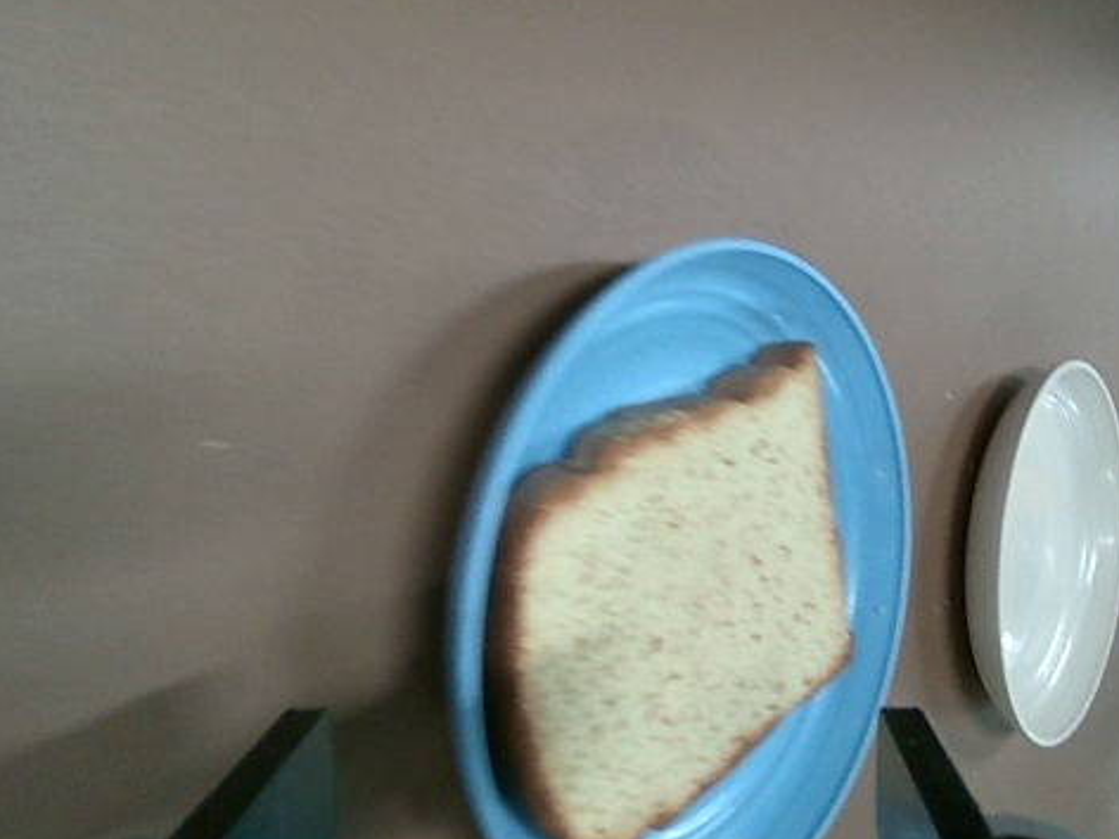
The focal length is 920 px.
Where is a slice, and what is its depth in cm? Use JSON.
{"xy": [672, 605], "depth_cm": 25.0}
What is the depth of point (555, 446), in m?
0.24
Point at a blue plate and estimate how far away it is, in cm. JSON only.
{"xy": [693, 311], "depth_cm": 28.0}
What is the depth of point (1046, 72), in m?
0.53
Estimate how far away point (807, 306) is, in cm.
30.9
